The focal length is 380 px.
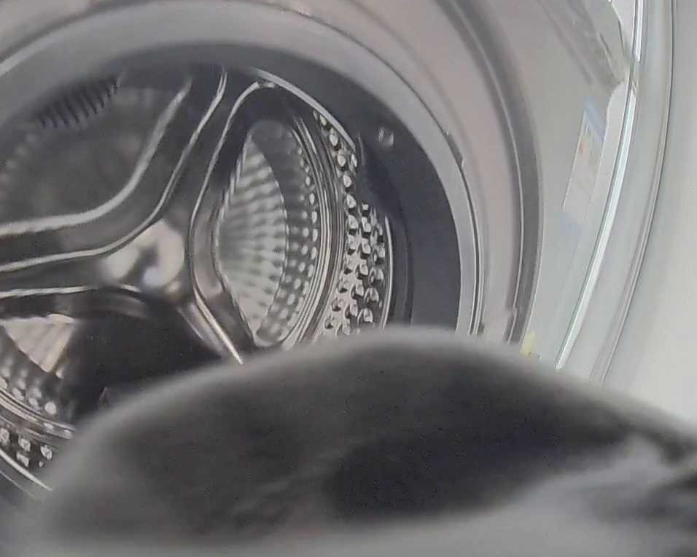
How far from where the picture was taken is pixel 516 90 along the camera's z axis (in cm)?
21.9

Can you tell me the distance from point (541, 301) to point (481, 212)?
0.412 ft

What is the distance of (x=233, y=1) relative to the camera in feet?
0.379

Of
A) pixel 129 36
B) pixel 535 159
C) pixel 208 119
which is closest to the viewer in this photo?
pixel 129 36

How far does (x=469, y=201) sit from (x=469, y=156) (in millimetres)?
26

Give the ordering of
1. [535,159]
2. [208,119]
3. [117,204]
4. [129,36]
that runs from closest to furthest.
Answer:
[129,36]
[535,159]
[117,204]
[208,119]

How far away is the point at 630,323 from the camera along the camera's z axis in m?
1.964

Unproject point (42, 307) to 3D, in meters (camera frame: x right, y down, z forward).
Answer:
(-0.321, 0.023, 0.323)

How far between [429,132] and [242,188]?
12.07 inches

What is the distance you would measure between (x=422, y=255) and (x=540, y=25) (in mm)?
178

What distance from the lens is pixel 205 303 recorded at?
0.430 meters

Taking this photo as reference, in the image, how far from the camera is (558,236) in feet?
0.980

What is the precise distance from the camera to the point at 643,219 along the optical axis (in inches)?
69.41

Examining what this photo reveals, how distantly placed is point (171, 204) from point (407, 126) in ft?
0.966

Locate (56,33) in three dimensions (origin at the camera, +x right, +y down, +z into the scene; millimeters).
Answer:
(-86, -79, 85)

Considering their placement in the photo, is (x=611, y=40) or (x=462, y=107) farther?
(x=611, y=40)

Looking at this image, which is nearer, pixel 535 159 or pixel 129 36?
pixel 129 36

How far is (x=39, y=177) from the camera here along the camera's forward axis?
0.302 m

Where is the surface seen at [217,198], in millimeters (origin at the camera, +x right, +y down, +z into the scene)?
(-146, -93, 413)

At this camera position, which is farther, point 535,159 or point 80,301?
point 80,301

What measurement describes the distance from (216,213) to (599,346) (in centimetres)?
211.3

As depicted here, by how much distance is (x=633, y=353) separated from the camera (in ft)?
6.356

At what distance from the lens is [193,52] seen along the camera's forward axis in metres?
0.118
